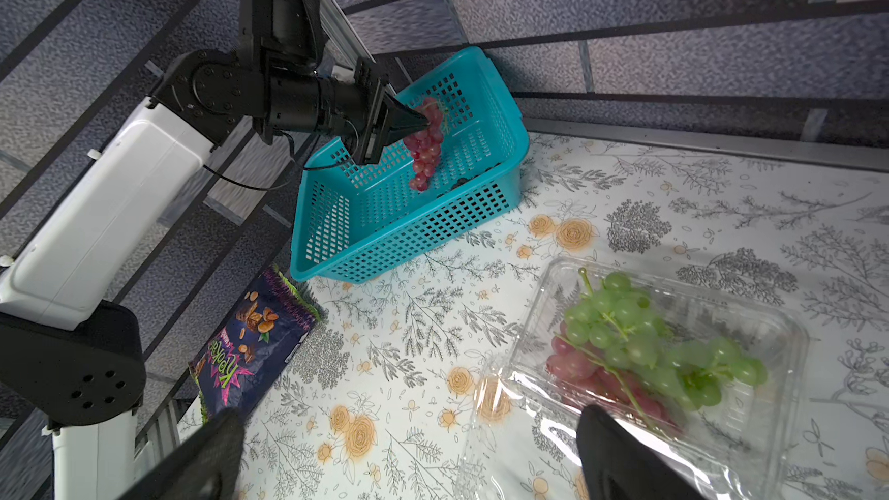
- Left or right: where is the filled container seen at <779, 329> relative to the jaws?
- Right, judging by the image.
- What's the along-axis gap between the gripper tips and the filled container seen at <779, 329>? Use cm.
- About 14.7 cm, forward only.
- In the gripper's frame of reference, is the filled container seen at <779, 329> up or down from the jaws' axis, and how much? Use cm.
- The gripper should go 9.6 cm down.
